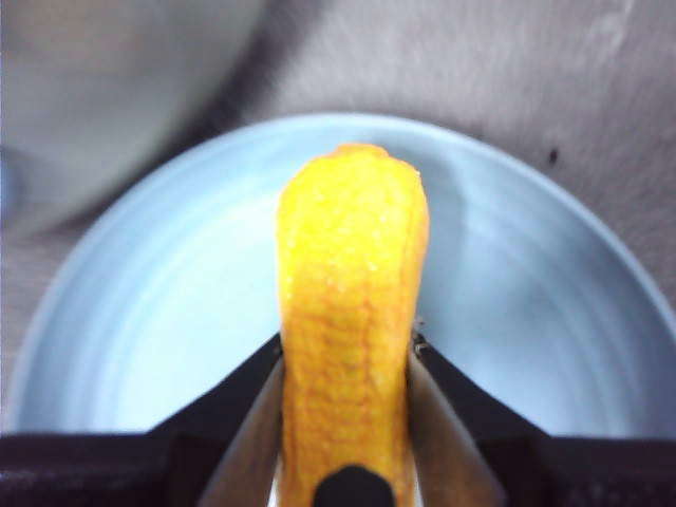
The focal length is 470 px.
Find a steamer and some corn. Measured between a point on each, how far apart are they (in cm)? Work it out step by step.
Steamer: pixel (107, 86), depth ≈ 12.3 cm
Corn: pixel (351, 306), depth ≈ 10.9 cm
Offset in the image plane ≈ 8.4 cm
Depth offset = 12.3 - 10.9 = 1.4 cm
Straight-line distance = √(offset in the image plane² + depth offset²) = √(8.4² + 1.4²) = 8.5 cm
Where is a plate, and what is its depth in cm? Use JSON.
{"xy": [160, 318], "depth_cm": 16.5}
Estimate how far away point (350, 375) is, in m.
0.11
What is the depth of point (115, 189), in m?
0.16
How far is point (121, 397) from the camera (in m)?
0.16
